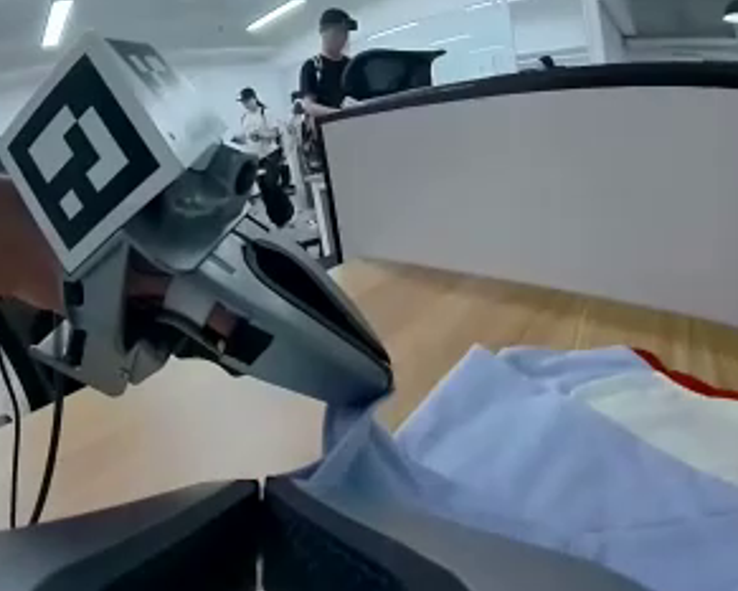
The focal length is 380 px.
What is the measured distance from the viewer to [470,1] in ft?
13.067

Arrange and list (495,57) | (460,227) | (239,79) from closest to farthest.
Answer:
(460,227)
(495,57)
(239,79)

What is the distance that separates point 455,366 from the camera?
0.334 meters

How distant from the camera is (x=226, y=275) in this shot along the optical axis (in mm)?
137

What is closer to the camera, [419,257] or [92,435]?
[92,435]

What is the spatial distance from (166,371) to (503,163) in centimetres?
45.8

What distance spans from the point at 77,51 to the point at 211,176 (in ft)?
0.234

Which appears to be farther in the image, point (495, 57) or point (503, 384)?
point (495, 57)

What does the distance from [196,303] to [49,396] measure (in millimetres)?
787

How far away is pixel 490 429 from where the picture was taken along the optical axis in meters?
0.260

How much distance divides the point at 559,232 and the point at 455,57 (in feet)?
16.071

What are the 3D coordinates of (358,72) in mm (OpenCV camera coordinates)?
(-5, -617, 995)

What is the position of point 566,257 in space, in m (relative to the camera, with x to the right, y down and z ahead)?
(0.237, -0.044, 0.456)

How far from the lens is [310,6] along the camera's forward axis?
456.7 cm

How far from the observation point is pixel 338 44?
204.0 cm

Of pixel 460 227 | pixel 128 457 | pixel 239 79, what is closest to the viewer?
pixel 128 457

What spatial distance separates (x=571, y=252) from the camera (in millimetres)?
450

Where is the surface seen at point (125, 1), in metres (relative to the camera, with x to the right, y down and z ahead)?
(-2.792, -3.761, 3.443)

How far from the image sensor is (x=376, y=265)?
0.621 metres

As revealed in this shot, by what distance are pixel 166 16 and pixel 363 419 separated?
20.524ft

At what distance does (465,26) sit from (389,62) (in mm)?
4244

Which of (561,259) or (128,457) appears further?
(561,259)

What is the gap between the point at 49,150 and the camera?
0.100 m
